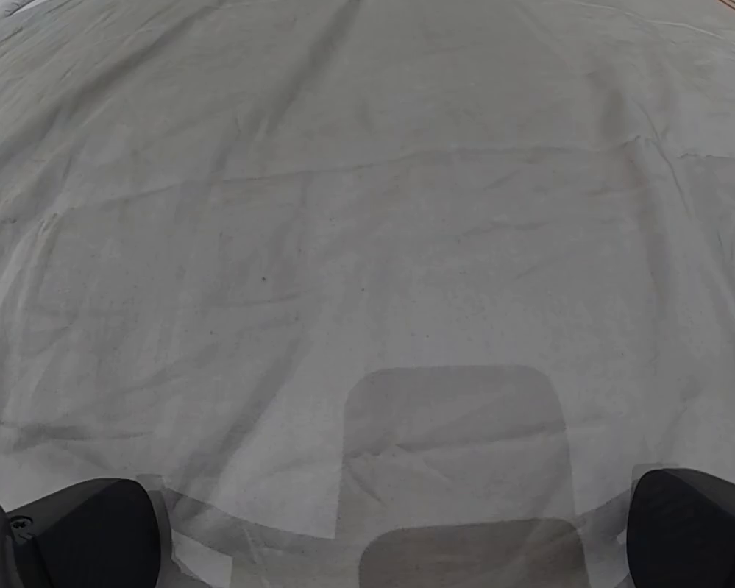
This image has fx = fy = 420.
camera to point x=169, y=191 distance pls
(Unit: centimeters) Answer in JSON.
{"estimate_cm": 14.3}
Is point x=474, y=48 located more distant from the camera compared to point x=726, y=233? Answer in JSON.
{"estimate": true}
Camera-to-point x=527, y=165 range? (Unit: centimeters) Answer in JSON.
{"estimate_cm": 14.1}
